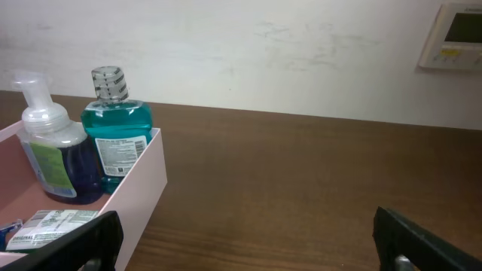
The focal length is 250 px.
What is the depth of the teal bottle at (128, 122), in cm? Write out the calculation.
Actual size ≈ 7.5 cm
Edge pixels: (89, 135), (151, 116)
Apparent size = √((151 − 89)² + (135 − 116)²) = 65 px
Depth = focal length × actual size / apparent size = 250 × 7.5 / 65 = 28.8 cm
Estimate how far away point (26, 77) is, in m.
0.258
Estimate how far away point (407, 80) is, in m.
0.560
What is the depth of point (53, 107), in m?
0.278
